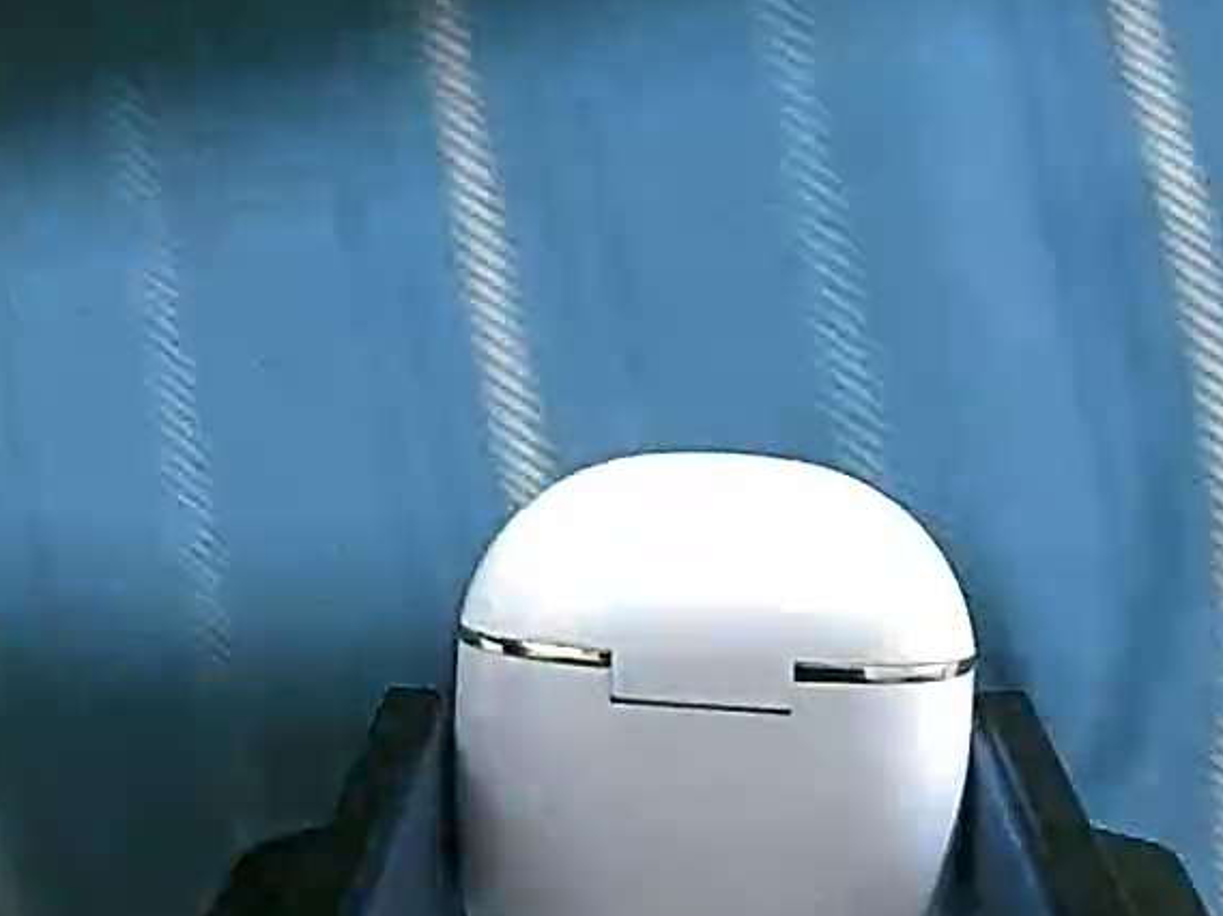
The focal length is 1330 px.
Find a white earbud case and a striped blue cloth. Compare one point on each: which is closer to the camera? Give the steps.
White earbud case: pixel (712, 757), depth ~ 10.7 cm
Striped blue cloth: pixel (194, 263), depth ~ 14.0 cm
Depths: 10.7 < 14.0
Closer to the camera: white earbud case
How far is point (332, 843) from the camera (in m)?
0.090
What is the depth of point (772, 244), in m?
0.135
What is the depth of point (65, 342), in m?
0.141
